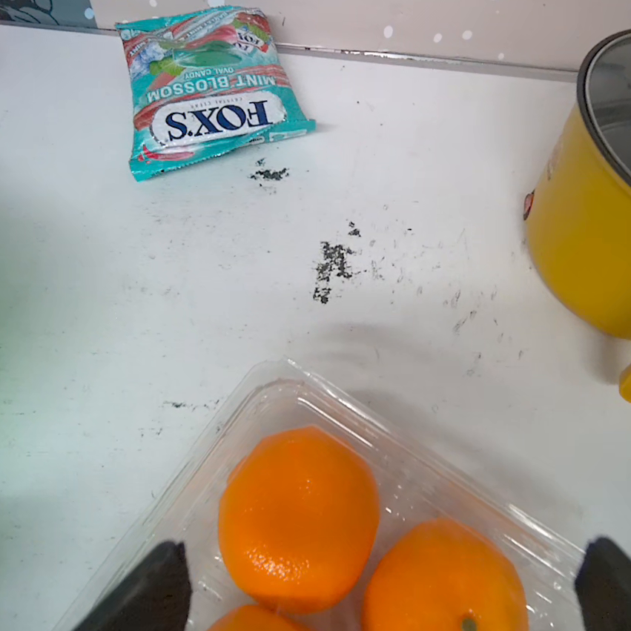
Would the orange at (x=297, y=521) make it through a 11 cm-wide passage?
yep
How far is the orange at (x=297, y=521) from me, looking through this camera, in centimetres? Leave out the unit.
21.8
